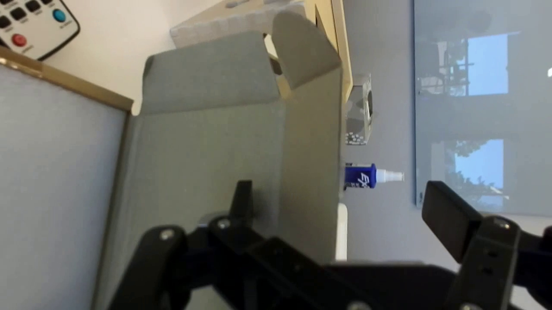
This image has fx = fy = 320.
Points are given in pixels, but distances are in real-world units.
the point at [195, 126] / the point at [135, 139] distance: 0.05m
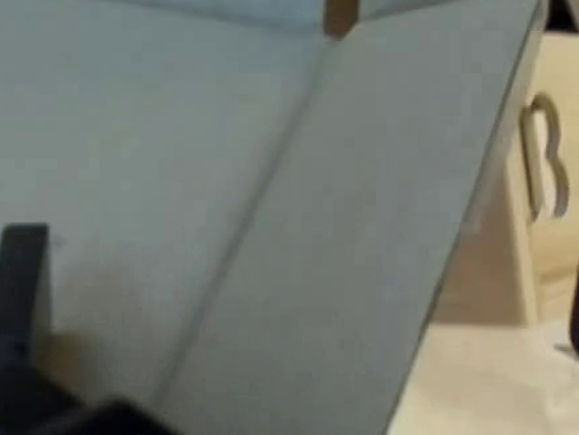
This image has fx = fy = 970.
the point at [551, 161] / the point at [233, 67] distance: 0.16m
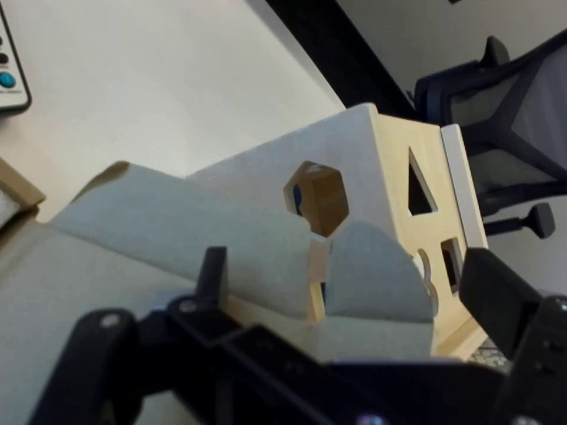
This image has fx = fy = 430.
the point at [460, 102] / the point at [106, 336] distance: 1.36m
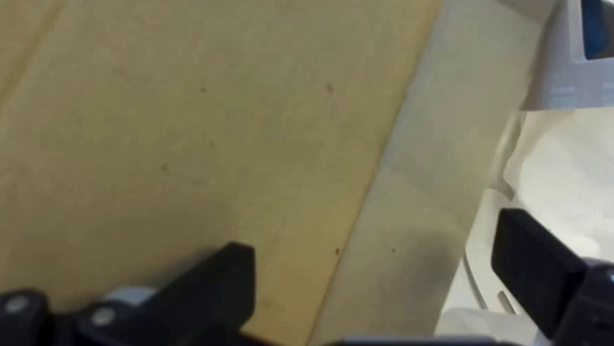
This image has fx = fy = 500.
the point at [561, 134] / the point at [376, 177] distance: 0.19m
